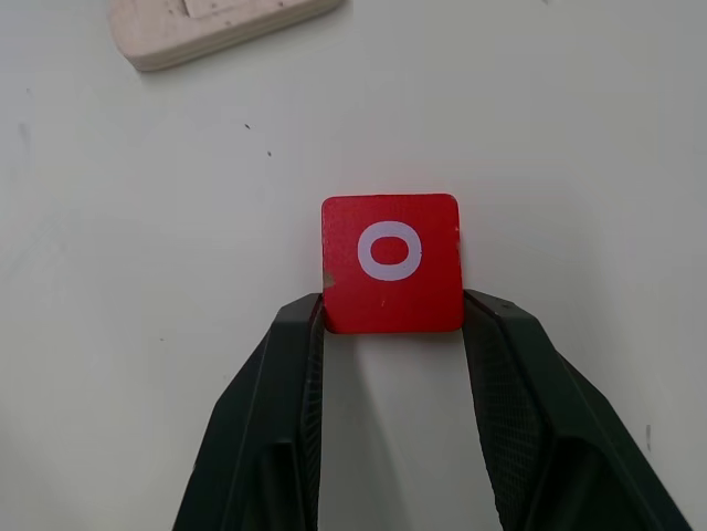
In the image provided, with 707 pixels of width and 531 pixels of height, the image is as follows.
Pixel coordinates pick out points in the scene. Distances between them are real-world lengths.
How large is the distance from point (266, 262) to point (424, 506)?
0.071m

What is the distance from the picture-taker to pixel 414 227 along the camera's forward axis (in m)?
0.096

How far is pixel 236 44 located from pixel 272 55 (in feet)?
0.033

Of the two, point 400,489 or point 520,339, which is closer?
point 520,339

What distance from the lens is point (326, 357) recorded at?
0.110m

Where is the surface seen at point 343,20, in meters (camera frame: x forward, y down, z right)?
(0.119, -0.068, -0.001)

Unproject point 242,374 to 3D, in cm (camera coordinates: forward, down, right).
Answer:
(7.0, 1.7, -1.7)

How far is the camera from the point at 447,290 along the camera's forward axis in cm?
9.4

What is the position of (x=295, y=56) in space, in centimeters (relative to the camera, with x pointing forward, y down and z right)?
(11.8, -5.7, -1.4)

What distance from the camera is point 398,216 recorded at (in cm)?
9.6

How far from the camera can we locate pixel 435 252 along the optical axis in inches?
3.74

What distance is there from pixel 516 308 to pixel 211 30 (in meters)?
0.105

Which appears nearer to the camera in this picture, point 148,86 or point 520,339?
point 520,339

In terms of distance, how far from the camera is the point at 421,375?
109 mm

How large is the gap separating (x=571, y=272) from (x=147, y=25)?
131 mm

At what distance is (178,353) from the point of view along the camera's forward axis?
4.34 inches

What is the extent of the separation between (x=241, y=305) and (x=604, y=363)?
0.307 ft

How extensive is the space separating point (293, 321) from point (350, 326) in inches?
0.67

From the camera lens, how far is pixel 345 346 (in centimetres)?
11.0

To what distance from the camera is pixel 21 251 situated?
0.114m
